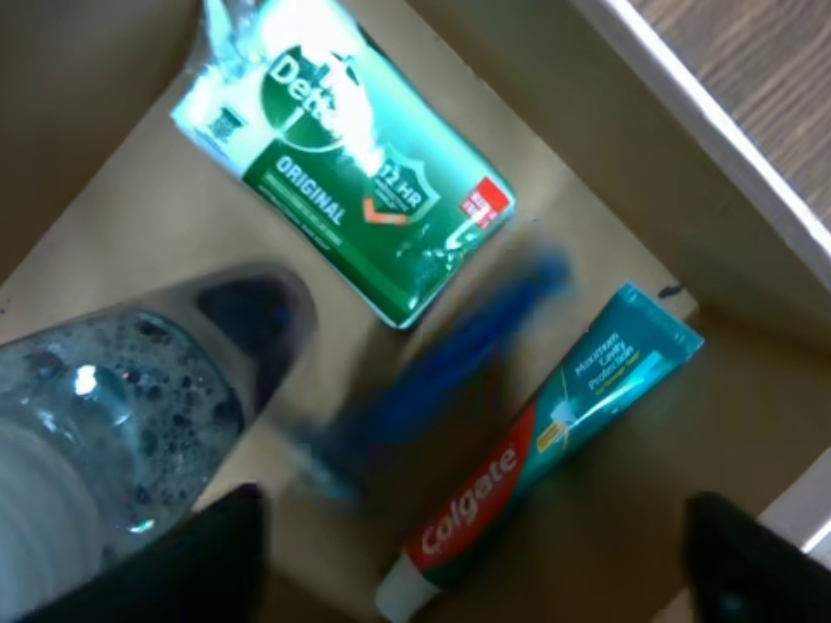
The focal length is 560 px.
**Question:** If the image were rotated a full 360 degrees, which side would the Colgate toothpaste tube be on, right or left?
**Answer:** right

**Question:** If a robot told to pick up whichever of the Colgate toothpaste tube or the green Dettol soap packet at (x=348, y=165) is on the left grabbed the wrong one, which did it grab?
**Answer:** the Colgate toothpaste tube

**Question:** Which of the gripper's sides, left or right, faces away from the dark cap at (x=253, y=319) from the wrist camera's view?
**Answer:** right

